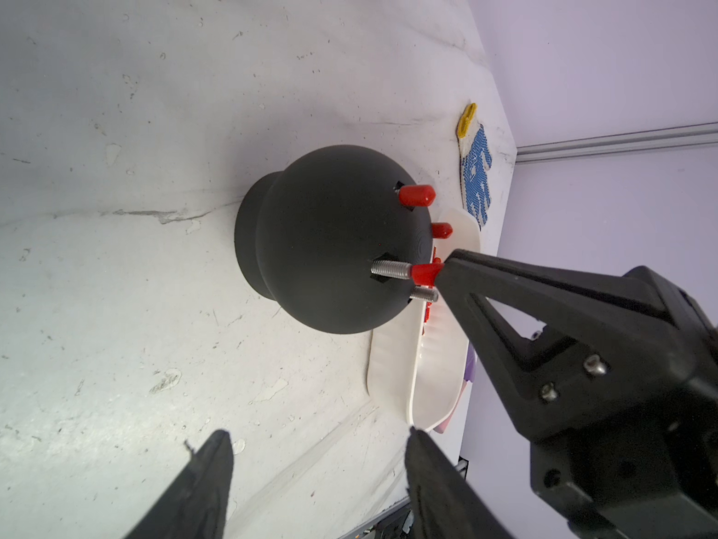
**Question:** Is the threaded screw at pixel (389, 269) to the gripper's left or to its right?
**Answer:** right

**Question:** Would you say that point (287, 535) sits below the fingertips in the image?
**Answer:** Yes.

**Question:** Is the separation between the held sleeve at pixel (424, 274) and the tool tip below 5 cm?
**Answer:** No

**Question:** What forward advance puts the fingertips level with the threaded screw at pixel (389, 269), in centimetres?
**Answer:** I'd say 8.1 cm.

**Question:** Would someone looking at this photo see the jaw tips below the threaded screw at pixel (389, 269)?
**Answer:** Yes.

